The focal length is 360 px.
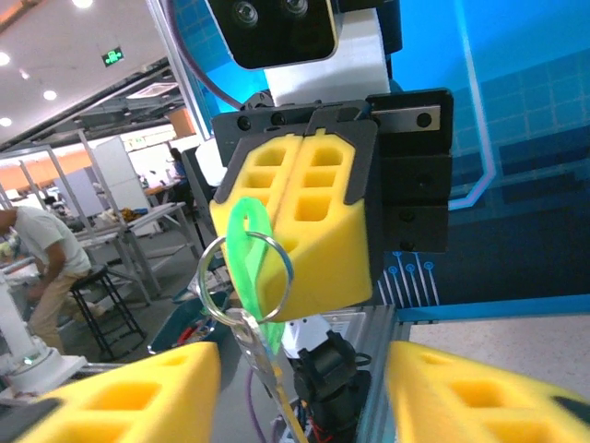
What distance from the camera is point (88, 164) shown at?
4465mm

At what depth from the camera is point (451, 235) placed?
2.288ft

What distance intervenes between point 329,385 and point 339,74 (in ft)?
1.403

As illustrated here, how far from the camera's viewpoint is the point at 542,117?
57.6 centimetres

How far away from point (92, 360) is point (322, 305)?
10.865ft

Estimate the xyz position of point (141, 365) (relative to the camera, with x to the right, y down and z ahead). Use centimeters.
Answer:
(-3.3, 3.0, 7.8)

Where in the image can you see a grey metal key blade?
(260, 361)

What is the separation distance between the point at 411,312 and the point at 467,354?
188 mm

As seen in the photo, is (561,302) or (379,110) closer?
(379,110)

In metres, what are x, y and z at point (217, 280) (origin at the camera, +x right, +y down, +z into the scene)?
(-0.234, 0.162, 1.068)

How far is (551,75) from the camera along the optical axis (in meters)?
0.552

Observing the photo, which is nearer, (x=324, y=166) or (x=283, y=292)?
(x=283, y=292)

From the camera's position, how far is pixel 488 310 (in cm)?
69.9

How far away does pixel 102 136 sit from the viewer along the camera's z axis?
456.7cm

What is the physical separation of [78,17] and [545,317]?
486.6 cm

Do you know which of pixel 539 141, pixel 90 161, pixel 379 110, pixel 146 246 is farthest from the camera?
pixel 146 246

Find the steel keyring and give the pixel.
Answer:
(241, 271)

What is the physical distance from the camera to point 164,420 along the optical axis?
0.061 meters

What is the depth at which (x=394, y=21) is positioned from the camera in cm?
19.2
